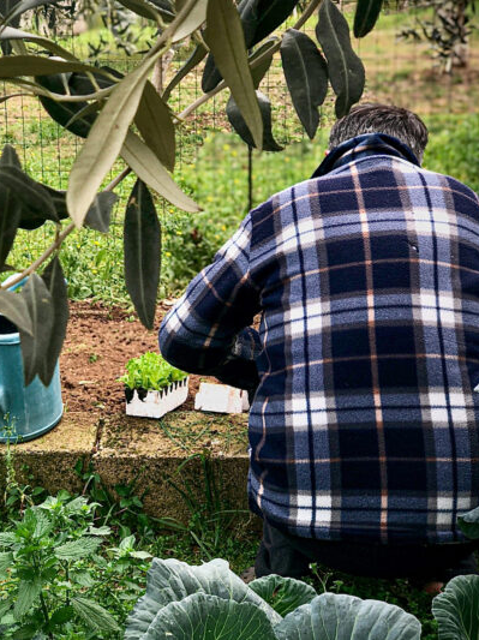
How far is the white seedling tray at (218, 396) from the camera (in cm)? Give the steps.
Opposite edges: (195, 396), (249, 403)
Actual span ≈ 20.4 cm
Span in the image = √((249 - 195)² + (403 - 396)²) = 54 px
Focal length ≈ 870 px
Distance from the camera = focal length · actual span / span in the image = 870 · 20.4 / 54 = 328.7 cm
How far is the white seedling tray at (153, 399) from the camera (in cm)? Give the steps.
Opposite edges: (125, 409), (188, 395)
Actual span ≈ 23.9 cm
Span in the image = √((188 - 125)² + (409 - 395)²) = 65 px
Distance from the camera = focal length · actual span / span in the image = 870 · 23.9 / 65 = 319.9 cm
